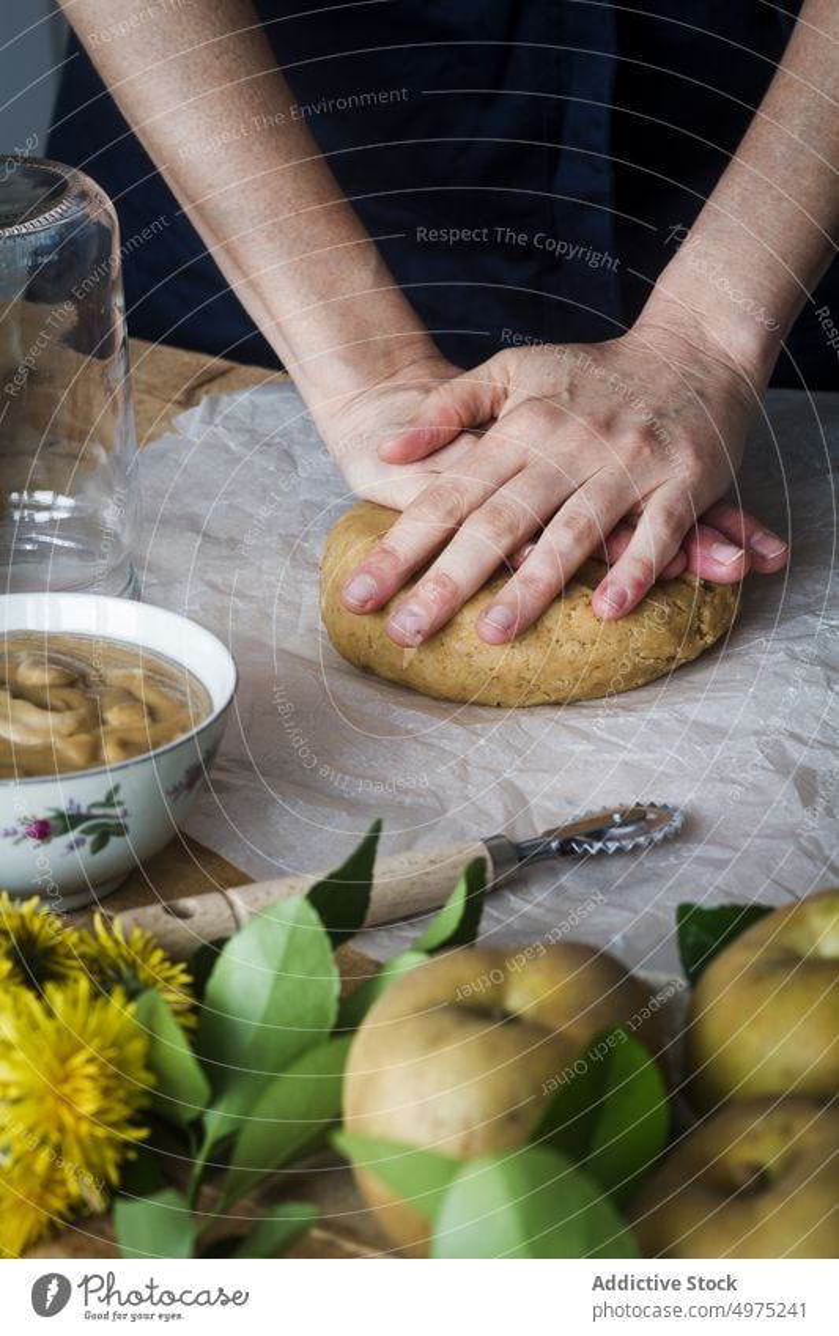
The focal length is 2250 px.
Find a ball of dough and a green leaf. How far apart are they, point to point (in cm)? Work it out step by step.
Ball of dough: at (539, 649), depth ≈ 83.5 cm
Green leaf: at (528, 1210), depth ≈ 54.1 cm
Difference across the image ≈ 13.9 cm
Depth difference = 83.5 - 54.1 = 29.4 cm
Distance = sqrt(difference across the image^2 + depth difference^2) = sqrt(13.9^2 + 29.4^2) = 32.5 cm
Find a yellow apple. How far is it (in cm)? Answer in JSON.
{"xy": [477, 1053], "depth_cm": 55.9}
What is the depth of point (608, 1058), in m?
0.56
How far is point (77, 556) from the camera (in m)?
0.91
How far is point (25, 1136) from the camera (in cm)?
57.4
